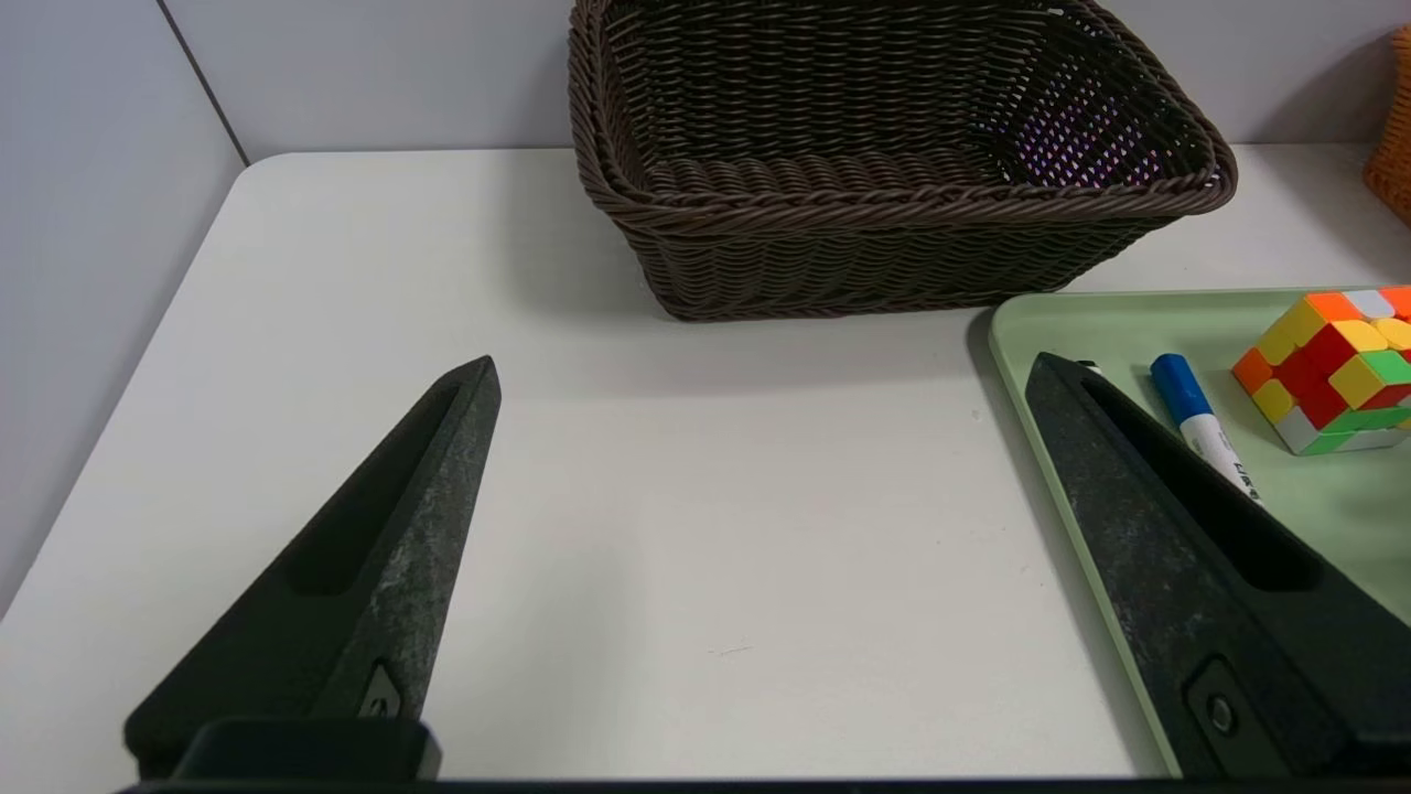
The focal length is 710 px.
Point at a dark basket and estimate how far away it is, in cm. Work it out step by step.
Pixel: (881, 253)
Edge pixels: (577, 161), (1235, 161)
Size in the image = 1235 − 577 = 658 px
Actual size ≈ 29.2 cm
Distance from the camera = focal length × actual size ÷ size in the image = 710 × 29.2 ÷ 658 = 31.5 cm
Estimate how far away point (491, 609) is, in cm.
28.1
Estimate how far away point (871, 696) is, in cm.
26.6
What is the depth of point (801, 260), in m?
0.326
